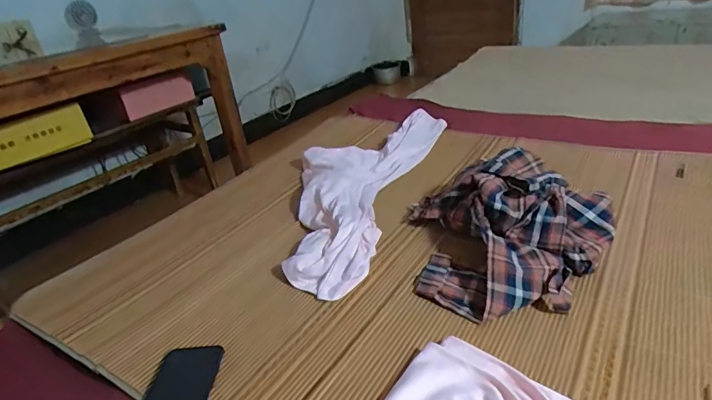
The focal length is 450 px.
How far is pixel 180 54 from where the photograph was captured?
4.429ft

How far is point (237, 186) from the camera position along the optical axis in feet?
3.426

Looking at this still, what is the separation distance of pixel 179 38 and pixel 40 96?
0.401 metres

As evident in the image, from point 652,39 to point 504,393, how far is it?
96.37 inches

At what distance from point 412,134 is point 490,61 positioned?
758 mm

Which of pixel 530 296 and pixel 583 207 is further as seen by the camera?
pixel 583 207

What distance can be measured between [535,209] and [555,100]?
78.9cm

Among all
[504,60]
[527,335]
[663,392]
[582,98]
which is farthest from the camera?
[504,60]

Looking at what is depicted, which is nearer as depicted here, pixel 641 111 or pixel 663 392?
pixel 663 392

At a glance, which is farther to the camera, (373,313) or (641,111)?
(641,111)

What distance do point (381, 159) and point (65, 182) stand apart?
149.1 centimetres

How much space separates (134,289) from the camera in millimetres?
754

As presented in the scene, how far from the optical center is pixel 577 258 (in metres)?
0.680

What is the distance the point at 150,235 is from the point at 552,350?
29.36 inches

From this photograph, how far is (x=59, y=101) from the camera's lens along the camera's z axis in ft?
3.869

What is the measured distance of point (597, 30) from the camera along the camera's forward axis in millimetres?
2294

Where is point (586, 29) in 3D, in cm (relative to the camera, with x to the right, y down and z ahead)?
(120.6, -89.0, 234.2)

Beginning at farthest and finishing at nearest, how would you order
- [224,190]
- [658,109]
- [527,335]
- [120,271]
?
[658,109] → [224,190] → [120,271] → [527,335]

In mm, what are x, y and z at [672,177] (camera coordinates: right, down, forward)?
(640, -45, 907)

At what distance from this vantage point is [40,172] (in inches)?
64.67

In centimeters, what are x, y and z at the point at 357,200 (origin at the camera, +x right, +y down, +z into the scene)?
(0.3, 0.2, 91.2)

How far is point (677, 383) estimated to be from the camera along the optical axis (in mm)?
509

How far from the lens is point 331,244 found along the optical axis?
74.5cm
